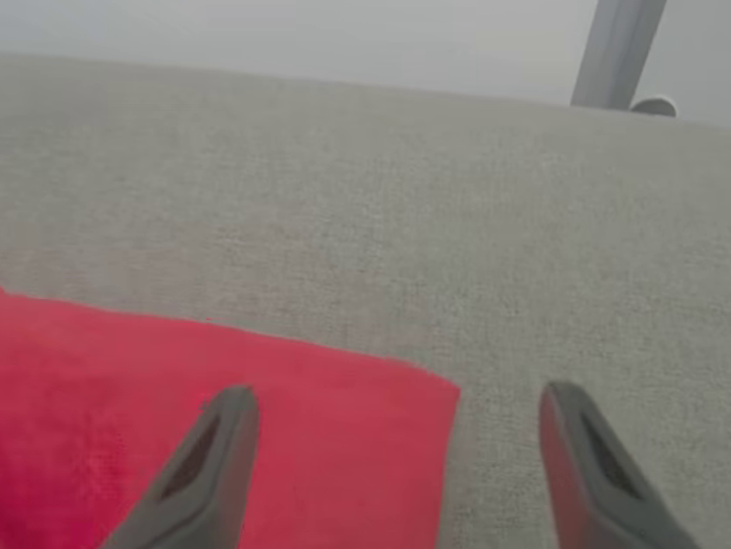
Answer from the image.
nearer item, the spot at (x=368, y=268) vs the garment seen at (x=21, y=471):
the garment seen at (x=21, y=471)
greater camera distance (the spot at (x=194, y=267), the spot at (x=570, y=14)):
the spot at (x=570, y=14)
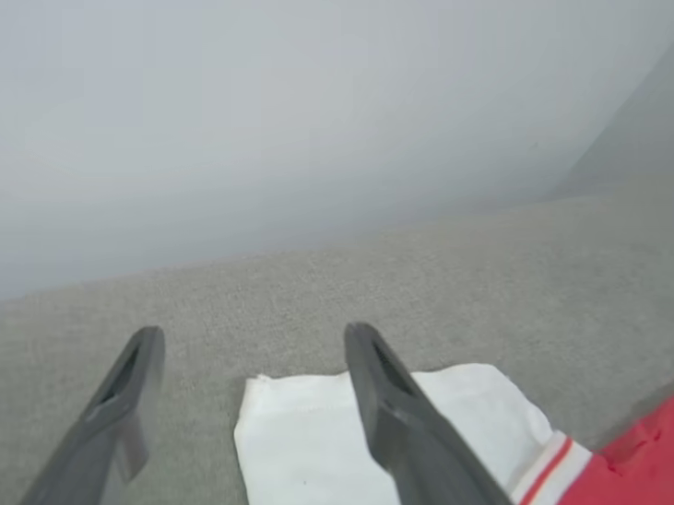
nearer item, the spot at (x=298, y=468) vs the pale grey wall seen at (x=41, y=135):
the spot at (x=298, y=468)
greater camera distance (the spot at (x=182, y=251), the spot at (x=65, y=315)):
the spot at (x=182, y=251)
